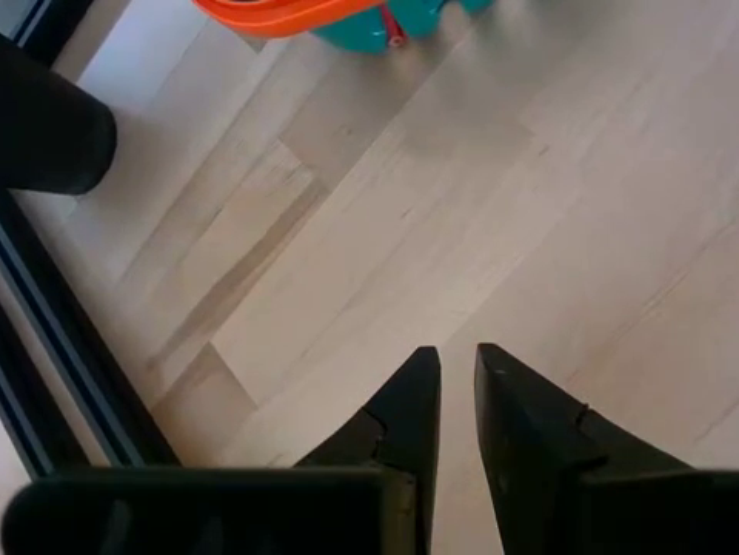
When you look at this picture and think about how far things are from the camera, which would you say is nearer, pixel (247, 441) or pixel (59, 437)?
pixel (247, 441)
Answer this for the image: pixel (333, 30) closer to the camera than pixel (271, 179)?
Yes
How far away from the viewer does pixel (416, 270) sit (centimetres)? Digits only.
23.1
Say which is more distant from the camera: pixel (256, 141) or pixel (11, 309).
pixel (11, 309)
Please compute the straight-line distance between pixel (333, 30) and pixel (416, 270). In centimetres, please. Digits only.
11.1
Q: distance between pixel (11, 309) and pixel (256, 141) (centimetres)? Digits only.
21.8
